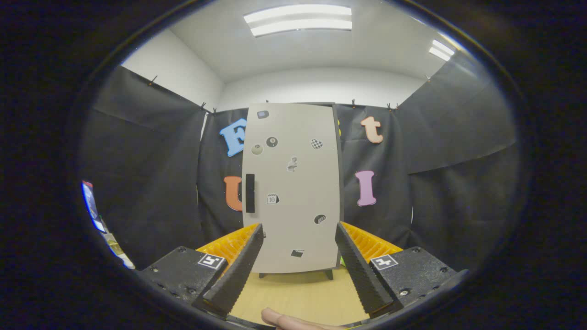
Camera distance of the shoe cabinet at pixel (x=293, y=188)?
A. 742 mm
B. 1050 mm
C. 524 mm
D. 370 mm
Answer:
C
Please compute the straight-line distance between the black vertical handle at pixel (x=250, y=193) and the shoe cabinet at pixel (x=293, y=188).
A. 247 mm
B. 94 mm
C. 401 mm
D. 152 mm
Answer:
D
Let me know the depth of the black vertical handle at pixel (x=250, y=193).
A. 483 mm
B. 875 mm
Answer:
A
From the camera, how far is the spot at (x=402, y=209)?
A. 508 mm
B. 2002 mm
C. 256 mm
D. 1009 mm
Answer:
D
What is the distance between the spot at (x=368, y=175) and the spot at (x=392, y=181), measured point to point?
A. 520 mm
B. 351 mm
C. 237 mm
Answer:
C
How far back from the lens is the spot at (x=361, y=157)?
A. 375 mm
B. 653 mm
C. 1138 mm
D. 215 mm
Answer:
C
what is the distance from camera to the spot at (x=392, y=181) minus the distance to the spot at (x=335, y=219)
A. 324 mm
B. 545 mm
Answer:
B
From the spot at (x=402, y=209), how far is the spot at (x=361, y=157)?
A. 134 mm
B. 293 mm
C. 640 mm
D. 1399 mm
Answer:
C
